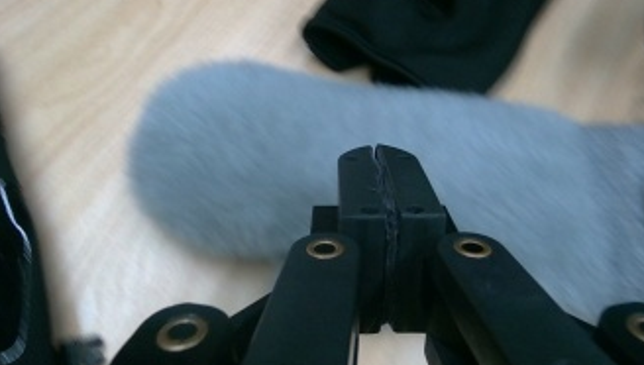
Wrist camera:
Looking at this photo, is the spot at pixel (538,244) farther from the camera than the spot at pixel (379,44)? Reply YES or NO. NO
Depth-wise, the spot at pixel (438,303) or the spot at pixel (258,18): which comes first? I'd say the spot at pixel (438,303).
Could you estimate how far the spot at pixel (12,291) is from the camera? It's 0.146 m away.
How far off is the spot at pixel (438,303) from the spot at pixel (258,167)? Looks like 0.082 m.
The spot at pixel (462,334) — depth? I'd say 0.064 m.
